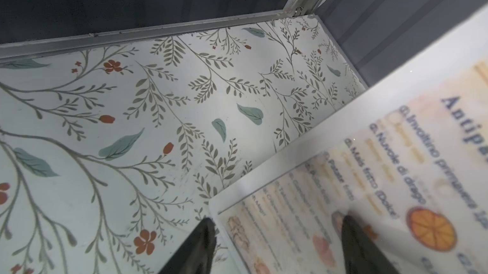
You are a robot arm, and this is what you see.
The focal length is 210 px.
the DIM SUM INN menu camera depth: 6cm.
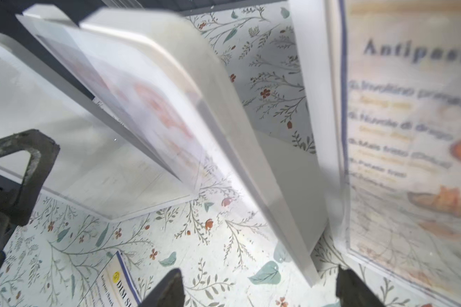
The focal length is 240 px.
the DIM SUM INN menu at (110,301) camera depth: 30cm.
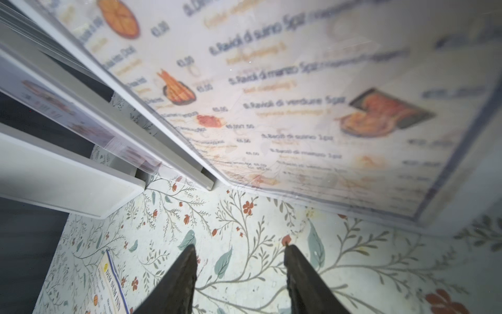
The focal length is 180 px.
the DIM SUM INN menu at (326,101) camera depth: 6cm.
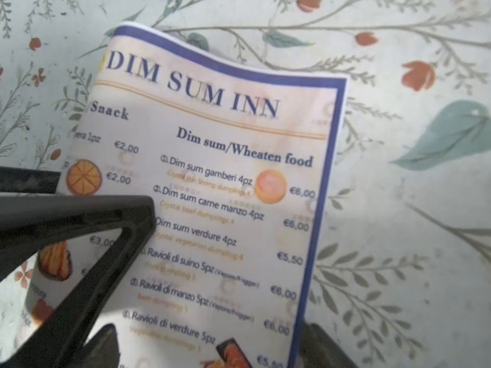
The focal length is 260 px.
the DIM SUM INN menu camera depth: 12cm.
